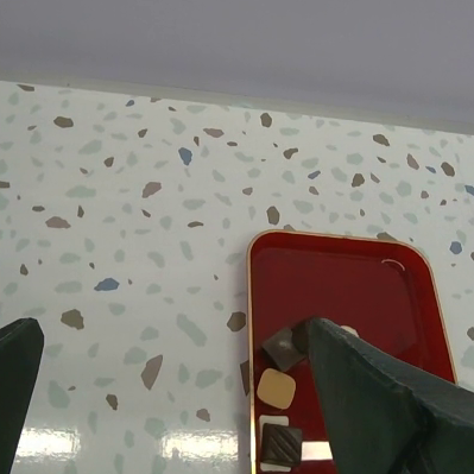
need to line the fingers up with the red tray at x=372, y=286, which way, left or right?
right
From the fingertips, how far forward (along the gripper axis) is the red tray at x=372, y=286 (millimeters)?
172
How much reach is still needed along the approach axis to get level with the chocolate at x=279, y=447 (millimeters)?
28
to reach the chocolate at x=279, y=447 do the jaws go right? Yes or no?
yes
